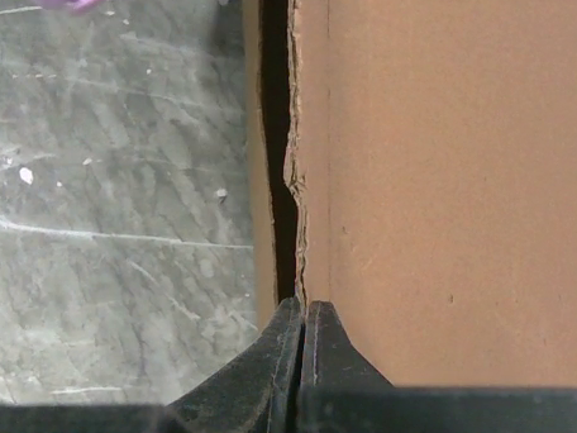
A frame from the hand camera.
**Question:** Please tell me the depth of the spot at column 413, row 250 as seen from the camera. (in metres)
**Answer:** I'd say 0.197 metres.

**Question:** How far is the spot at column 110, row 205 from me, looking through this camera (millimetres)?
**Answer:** I'd say 287 millimetres.

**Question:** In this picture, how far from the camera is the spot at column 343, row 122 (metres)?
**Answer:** Somewhere near 0.192 metres.

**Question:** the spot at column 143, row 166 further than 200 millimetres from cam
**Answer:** yep

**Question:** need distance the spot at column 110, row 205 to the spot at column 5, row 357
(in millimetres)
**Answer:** Around 87 millimetres, point to point.

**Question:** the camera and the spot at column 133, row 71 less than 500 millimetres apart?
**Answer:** yep

